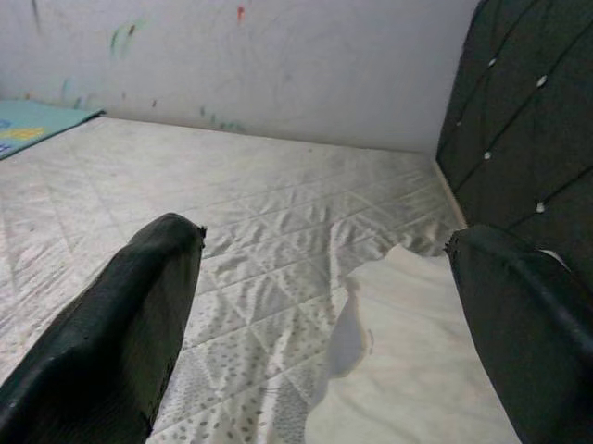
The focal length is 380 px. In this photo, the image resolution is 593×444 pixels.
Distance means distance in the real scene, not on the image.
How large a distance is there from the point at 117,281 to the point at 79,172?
112.5 cm

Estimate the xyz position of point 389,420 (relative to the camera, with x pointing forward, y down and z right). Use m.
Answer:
(0.332, 0.178, 0.082)

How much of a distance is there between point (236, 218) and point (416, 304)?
521 millimetres

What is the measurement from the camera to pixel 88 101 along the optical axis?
4.797 ft

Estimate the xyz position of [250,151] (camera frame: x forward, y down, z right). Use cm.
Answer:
(123.5, -22.2, -14.9)

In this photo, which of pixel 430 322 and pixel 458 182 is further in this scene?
pixel 458 182

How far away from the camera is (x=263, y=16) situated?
1208 millimetres

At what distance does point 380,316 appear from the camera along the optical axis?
0.46 meters

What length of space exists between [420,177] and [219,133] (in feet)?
2.33

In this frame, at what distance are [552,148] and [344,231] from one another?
0.42 meters

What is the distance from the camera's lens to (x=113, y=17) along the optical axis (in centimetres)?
129.7

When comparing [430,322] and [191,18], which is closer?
[430,322]

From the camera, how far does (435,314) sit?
427mm

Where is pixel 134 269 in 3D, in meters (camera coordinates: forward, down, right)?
(0.068, 0.009, -0.029)

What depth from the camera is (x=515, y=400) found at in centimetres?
7.6

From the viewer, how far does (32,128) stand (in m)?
1.28

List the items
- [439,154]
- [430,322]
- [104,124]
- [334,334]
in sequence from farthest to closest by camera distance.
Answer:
[104,124]
[439,154]
[334,334]
[430,322]

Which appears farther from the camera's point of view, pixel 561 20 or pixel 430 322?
pixel 561 20

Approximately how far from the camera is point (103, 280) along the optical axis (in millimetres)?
66

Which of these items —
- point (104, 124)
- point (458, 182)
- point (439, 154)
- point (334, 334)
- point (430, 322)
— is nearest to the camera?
point (430, 322)

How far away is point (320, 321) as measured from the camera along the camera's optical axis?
630 mm

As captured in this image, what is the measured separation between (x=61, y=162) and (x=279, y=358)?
0.91 metres

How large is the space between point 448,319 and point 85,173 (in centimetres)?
98.9
